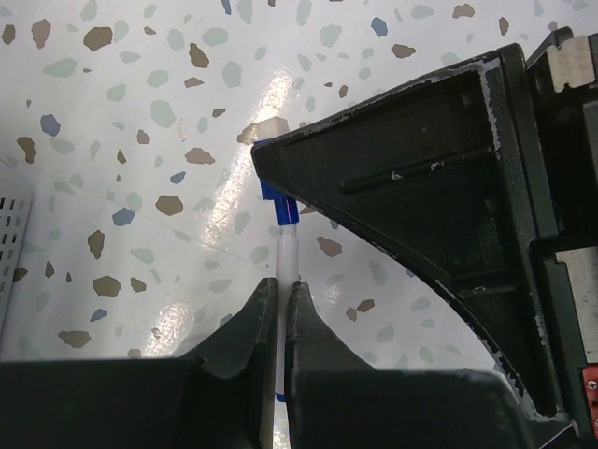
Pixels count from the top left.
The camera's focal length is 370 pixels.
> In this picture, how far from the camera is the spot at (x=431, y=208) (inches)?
4.3
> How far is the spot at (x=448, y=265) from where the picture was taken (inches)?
4.3
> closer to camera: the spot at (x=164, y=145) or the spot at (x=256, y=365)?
spot at (x=256, y=365)
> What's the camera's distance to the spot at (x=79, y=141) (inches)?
10.0
